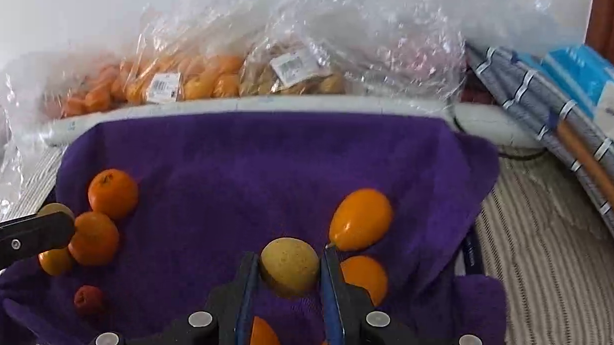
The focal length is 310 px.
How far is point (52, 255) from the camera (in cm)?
17.5
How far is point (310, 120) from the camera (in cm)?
23.1
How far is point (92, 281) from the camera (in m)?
0.18
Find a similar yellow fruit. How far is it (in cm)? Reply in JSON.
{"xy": [288, 267], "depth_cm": 11.2}
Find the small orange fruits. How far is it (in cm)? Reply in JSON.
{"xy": [362, 219], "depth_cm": 16.8}
